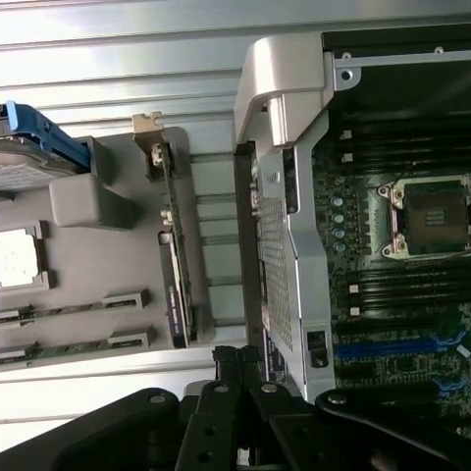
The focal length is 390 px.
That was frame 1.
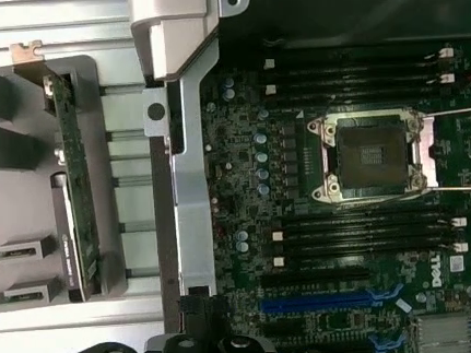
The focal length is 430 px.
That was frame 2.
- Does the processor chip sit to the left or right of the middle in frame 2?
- Right.
